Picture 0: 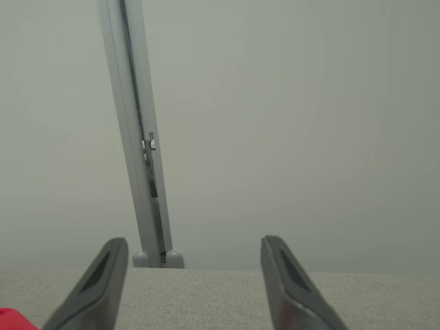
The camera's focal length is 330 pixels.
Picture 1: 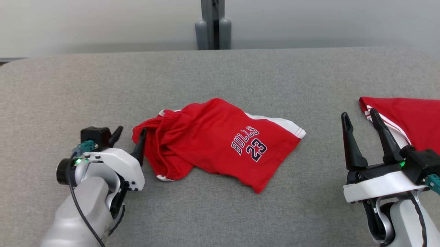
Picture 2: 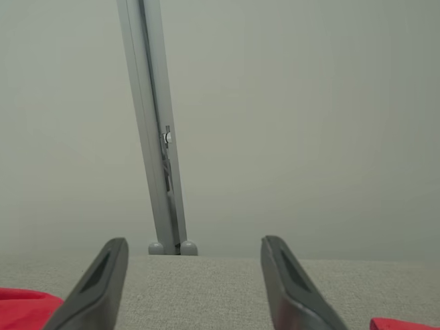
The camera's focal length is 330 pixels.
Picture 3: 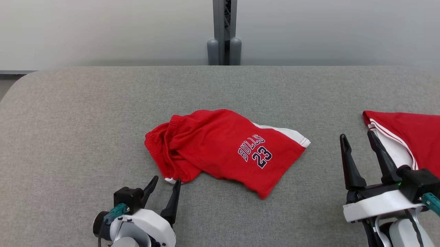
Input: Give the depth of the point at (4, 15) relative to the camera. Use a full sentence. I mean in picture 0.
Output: Along the camera's viewing axis, the point at (4, 15) is 61.1 cm out.
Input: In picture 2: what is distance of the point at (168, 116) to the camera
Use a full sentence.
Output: The point at (168, 116) appears at a camera distance of 65.3 cm.
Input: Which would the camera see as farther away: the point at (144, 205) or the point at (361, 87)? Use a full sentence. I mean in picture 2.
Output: Of the two, the point at (144, 205) and the point at (361, 87), the farther is the point at (144, 205).
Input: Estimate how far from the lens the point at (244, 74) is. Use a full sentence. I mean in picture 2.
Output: The range from the camera to the point at (244, 74) is 61.2 cm.
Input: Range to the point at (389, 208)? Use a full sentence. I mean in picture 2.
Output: The point at (389, 208) has a depth from the camera of 62.6 cm.
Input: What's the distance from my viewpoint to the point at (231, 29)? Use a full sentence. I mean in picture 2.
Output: The z-distance from the camera to the point at (231, 29) is 59.7 cm.
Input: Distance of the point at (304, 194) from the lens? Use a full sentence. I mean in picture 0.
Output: Relative to the camera, the point at (304, 194) sits at a depth of 62.2 cm.
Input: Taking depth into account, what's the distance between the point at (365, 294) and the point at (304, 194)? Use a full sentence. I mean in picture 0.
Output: The distance separating the point at (365, 294) and the point at (304, 194) is roughly 29.3 cm.
